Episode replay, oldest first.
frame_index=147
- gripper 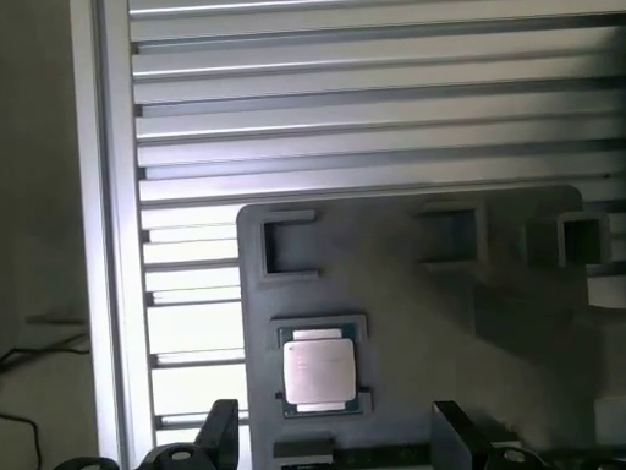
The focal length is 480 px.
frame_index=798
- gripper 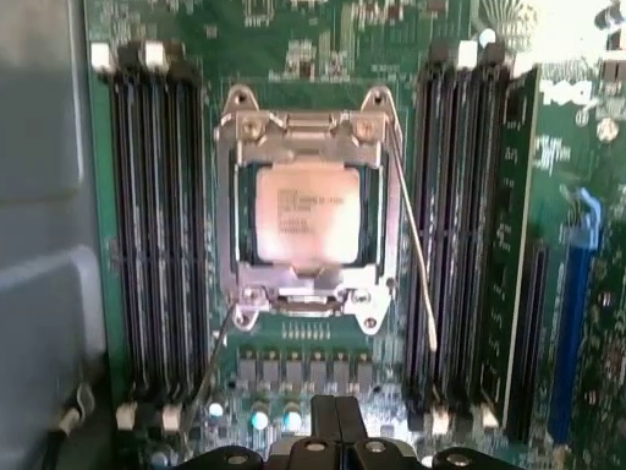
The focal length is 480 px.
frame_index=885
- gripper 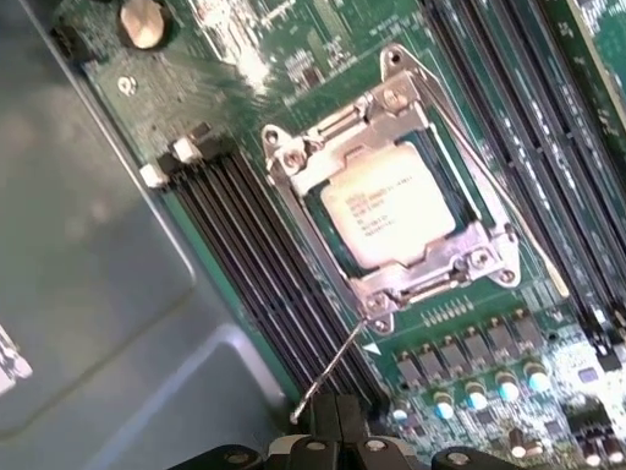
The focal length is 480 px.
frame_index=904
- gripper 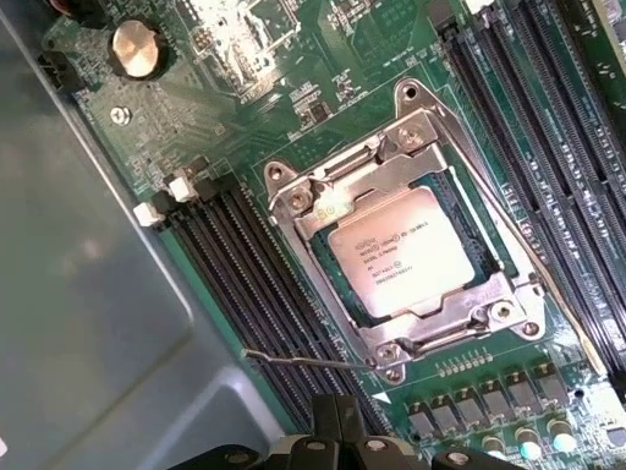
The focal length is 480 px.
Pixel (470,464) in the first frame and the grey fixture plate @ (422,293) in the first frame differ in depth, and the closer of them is pixel (470,464) in the first frame.
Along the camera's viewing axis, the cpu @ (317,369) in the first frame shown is 0.28 m out.
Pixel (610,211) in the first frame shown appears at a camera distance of 0.31 m.
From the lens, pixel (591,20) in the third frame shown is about 0.16 m away.
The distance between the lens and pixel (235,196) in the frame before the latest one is 0.21 m.
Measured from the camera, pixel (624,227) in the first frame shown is 0.31 m away.
